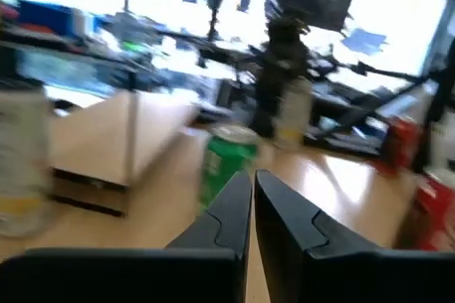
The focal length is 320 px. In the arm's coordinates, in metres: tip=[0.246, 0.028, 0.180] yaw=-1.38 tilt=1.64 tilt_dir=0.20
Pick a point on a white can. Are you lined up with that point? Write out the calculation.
White can: pixel (13, 99)
Going straight down, the gripper lands: below the image
Gap right in the image ≈ -0.184 m
Gap up in the image ≈ 0.172 m
Image right, in the arm's axes = (cos(yaw), sin(yaw)) = (cos(-1.38), sin(-1.38)) = (0.190, -0.982)
Image up, in the arm's axes = (-sin(yaw), cos(yaw)) = (0.982, 0.190)
Move = gap right × image right + gap up × image up = -0.184 × (0.190, -0.982) + 0.172 × (0.982, 0.190) = (0.134, 0.213) m
Target = tip + move = (0.246, 0.028) + (0.134, 0.213) = (0.380, 0.241) m
Distance to move = √(0.134² + 0.213²) = 0.252 m
Lined up (within 0.02 m)? 0.252 ≥ 0.02, so no
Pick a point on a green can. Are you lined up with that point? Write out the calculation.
Green can: pixel (232, 145)
Going straight down, the gripper lands: below the image
Gap right in the image ≈ 0.016 m
Gap up in the image ≈ 0.230 m
Image right, in the arm's axes = (cos(yaw), sin(yaw)) = (cos(-1.38), sin(-1.38)) = (0.190, -0.982)
Image up, in the arm's axes = (-sin(yaw), cos(yaw)) = (0.982, 0.190)
Move = gap right × image right + gap up × image up = 0.016 × (0.190, -0.982) + 0.230 × (0.982, 0.190) = (0.229, 0.028) m
Target = tip + move = (0.246, 0.028) + (0.229, 0.028) = (0.475, 0.056) m
Distance to move = √(0.229² + 0.028²) = 0.231 m
Lined up (within 0.02 m)? 0.231 ≥ 0.02, so no
